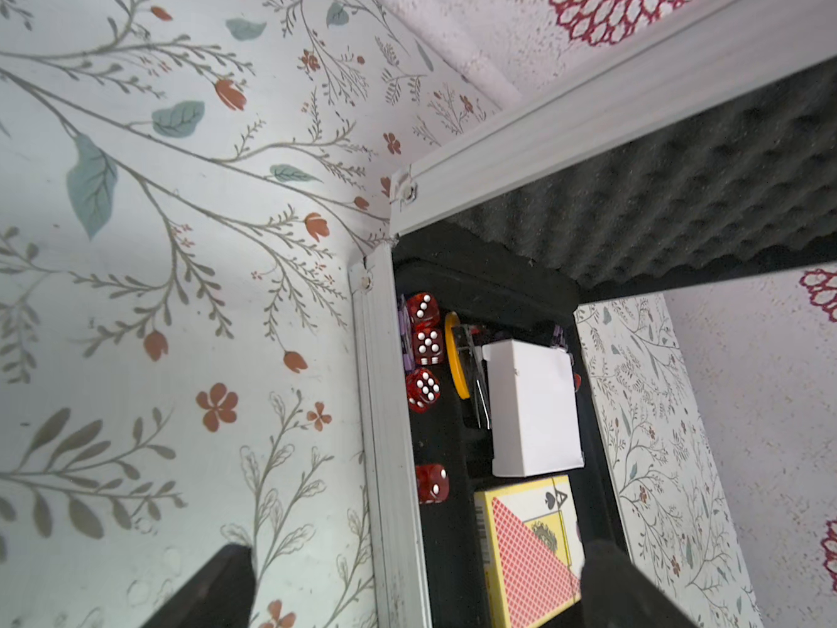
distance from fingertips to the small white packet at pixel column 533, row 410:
16.2 cm
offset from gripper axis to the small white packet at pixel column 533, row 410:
6.0 cm to the right, 6.4 cm down
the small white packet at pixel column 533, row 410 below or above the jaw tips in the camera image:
above
